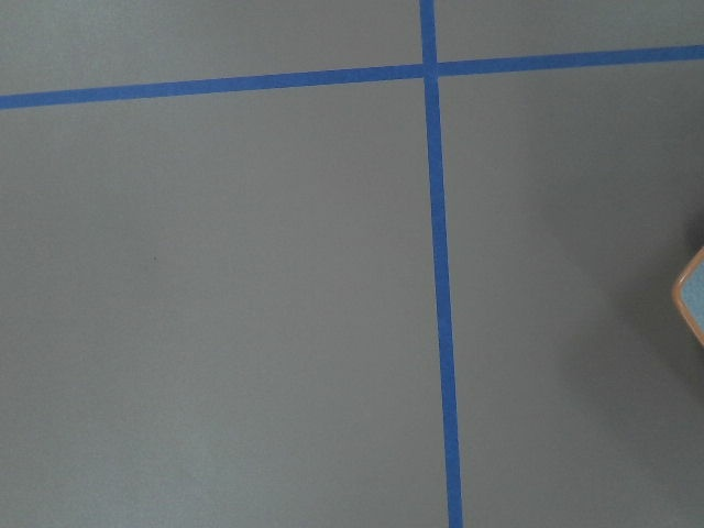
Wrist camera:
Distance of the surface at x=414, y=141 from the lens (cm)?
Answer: 36.4 centimeters
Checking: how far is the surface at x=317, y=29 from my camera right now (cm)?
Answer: 36.7 centimeters
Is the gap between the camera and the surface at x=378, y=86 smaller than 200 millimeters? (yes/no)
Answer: No
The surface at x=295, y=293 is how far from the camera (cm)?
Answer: 36.9 centimeters
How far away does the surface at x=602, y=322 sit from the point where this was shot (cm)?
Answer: 35.8 centimeters
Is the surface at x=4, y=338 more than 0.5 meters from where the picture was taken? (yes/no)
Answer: No
